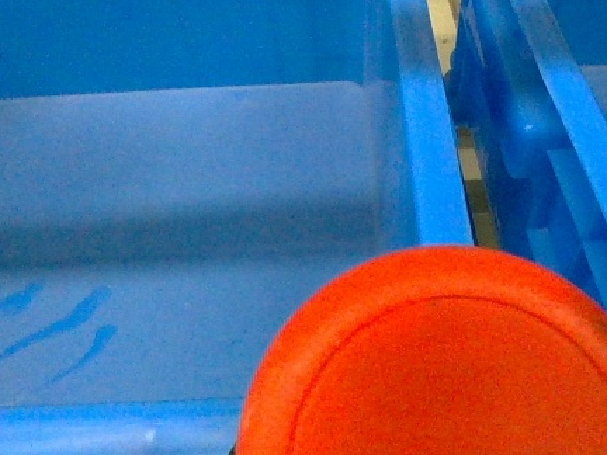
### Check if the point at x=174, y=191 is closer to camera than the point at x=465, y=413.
No.

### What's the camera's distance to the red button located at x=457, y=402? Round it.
7cm.

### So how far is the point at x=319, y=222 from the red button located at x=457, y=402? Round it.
30cm.

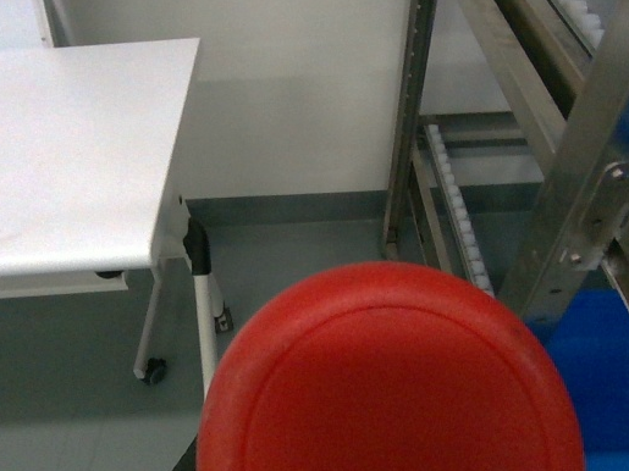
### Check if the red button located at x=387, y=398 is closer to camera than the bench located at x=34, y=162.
Yes.

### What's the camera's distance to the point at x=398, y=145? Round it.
111cm.

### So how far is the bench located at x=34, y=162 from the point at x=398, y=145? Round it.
76cm.

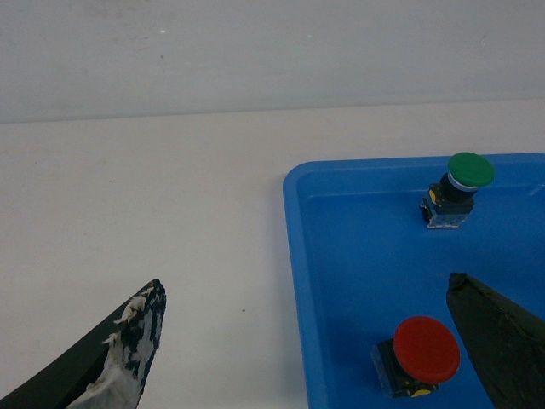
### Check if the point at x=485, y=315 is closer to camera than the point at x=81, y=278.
Yes.

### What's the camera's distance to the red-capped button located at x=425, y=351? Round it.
20cm.

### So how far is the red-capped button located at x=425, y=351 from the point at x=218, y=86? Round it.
39cm.

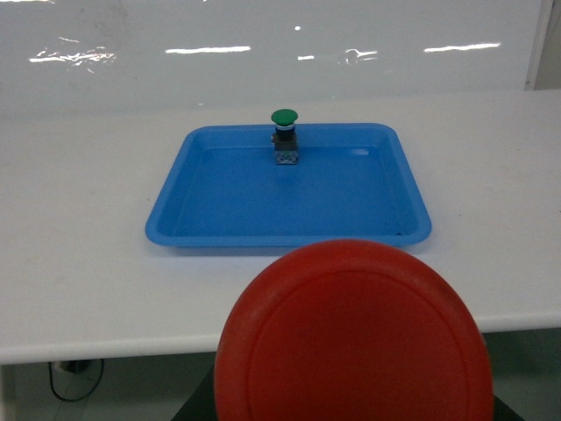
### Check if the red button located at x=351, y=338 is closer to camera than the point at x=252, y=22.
Yes.

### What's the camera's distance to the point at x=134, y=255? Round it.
41cm.

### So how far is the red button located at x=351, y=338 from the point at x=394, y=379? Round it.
1cm.

